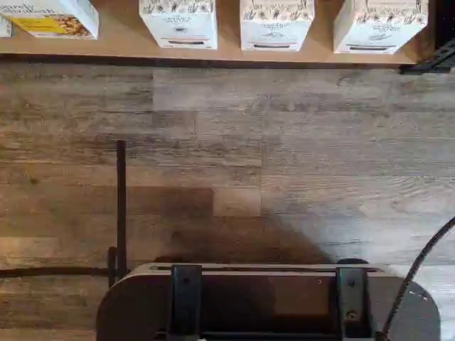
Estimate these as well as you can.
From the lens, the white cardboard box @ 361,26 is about 72.1 centimetres away.
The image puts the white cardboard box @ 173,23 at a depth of 76.0 centimetres.
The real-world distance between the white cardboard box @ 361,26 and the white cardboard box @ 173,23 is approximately 32.3 centimetres.
